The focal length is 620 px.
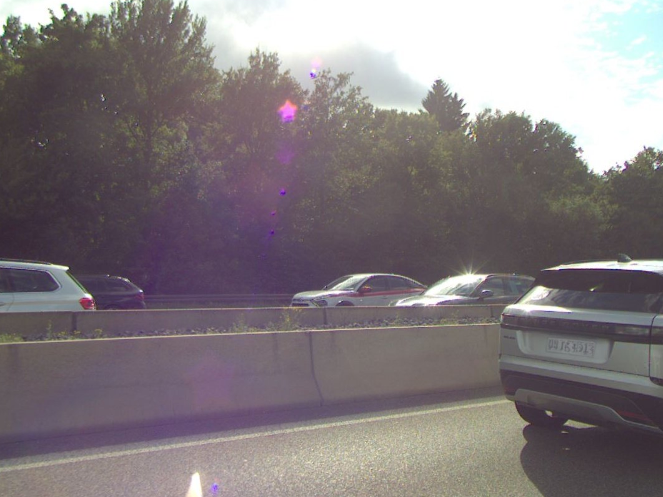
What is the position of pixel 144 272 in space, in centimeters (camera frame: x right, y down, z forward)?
(-1103, 134, 3526)

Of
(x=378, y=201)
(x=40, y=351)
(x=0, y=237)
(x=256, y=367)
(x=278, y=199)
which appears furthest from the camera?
(x=378, y=201)

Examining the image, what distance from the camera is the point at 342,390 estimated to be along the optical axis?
713 cm

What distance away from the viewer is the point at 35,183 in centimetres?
3003

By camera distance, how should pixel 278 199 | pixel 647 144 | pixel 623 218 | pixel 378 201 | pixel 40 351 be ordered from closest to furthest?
pixel 40 351, pixel 278 199, pixel 378 201, pixel 623 218, pixel 647 144

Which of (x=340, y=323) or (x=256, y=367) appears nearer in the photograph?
(x=256, y=367)

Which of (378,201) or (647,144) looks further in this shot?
(647,144)

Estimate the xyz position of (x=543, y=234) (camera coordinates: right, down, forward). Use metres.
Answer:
(18.67, -1.17, 57.72)

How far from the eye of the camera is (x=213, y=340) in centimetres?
637

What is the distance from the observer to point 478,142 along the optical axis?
5406cm

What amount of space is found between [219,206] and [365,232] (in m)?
13.1

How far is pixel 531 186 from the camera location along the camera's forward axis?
2248 inches

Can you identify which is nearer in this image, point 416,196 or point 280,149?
point 280,149

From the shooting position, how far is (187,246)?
39049 mm

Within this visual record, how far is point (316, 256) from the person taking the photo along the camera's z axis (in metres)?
42.1

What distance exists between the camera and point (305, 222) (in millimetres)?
41591

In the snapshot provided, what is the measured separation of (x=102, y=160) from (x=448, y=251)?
2912 centimetres

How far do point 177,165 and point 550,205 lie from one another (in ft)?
118

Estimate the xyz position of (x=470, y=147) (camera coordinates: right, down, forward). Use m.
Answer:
(11.93, -8.48, 56.13)

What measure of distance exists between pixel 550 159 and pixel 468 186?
307 inches

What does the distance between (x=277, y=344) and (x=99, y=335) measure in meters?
2.01

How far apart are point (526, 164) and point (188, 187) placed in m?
30.8

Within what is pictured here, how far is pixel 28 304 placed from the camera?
23.6 ft
